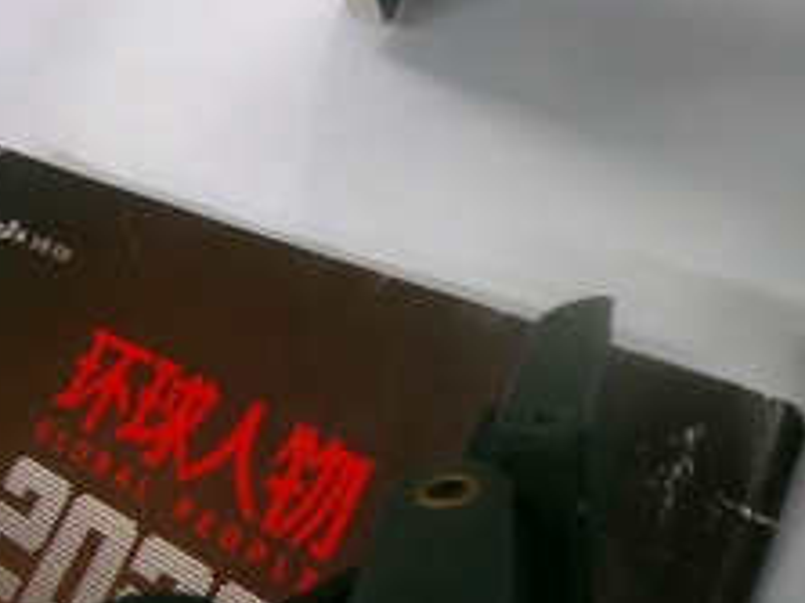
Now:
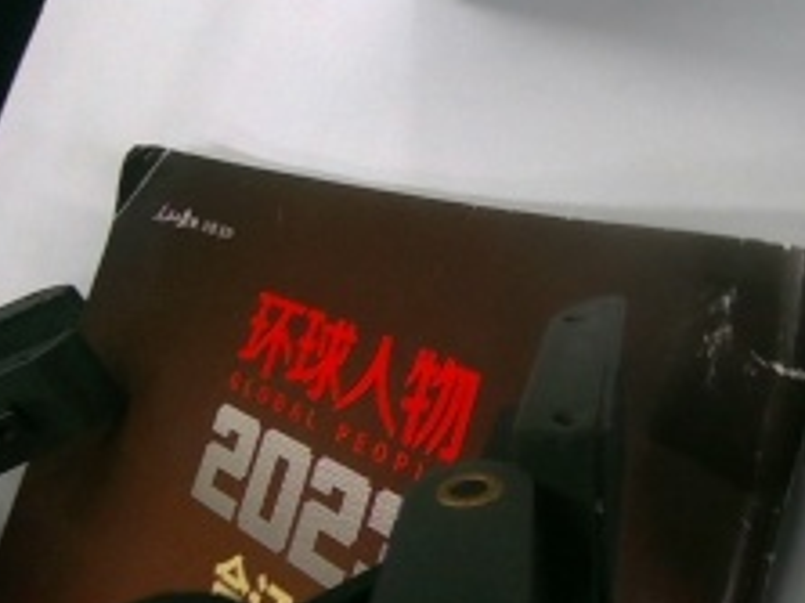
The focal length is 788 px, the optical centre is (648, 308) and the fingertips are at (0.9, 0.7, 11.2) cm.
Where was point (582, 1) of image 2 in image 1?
[522, 79]
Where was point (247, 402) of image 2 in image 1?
[56, 458]
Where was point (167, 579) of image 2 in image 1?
out of view
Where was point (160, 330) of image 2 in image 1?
out of view
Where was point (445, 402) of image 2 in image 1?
[323, 488]
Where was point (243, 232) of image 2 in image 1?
[84, 257]
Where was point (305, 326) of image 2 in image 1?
[150, 377]
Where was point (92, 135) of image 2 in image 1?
out of view
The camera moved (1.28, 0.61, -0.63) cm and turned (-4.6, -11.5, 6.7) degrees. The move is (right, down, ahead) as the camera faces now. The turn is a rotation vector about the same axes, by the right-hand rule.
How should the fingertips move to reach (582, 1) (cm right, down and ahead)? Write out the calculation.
Same point in image 1: (522, 79)
Lens distortion: small
Corrected for the turn = (522, 79) rotated by (4.6, 11.5, -6.7) degrees = (650, 20)
Disparity in x = 650 - 582 = 68 px
Pixels from centre = 650 - 648 = 2 px
Depth = (focal length × move right - pixels from centre × move ahead) / disparity = (788 × 1.28 - 2 × (-0.63)) / 68 = (1008.64 - (-1.26)) / 68 = 1009.9 / 68 = 14.9 cm
Right of the camera = (x - centre x) × depth / focal length = (582 - 648) × 14.9 / 788 = -1.2 cm
Down from the camera = (y - centre y) × depth / focal length = (1 - 308) × 14.9 / 788 = -5.8 cm
From the fingertips = (right, down, depth) - fingertips = (-1.2, -5.8, 14.9) - (0.9, 0.7, 11.2) = (-2.1, -6.5, 3.7) cm
If I closed now, would that point be between the fingertips? no
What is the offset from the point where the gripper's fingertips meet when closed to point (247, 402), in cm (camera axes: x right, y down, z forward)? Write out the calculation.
Same point in image 1: (56, 458)
Lens distortion: small
Corrected for the turn = (56, 458) rotated by (4.6, 11.5, -6.7) degrees = (294, 431)
Disparity in x = 294 - 247 = 47 px
Pixels from centre = 294 - 648 = -354 px
Depth = (focal length × move right - pixels from centre × move ahead) / disparity = (788 × 1.28 - (-354) × (-0.63)) / 47 = (1008.64 - 223.02) / 47 = 785.62 / 47 = 16.7 cm
Right of the camera = (x - centre x) × depth / focal length = (247 - 648) × 16.7 / 788 = -8.5 cm
Down from the camera = (y - centre y) × depth / focal length = (402 - 308) × 16.7 / 788 = 2.0 cm
From the fingertips = (right, down, depth) - fingertips = (-8.5, 2.0, 16.7) - (0.9, 0.7, 11.2) = (-9.4, 1.3, 5.5) cm
If I closed now, would that point be between the fingertips? no
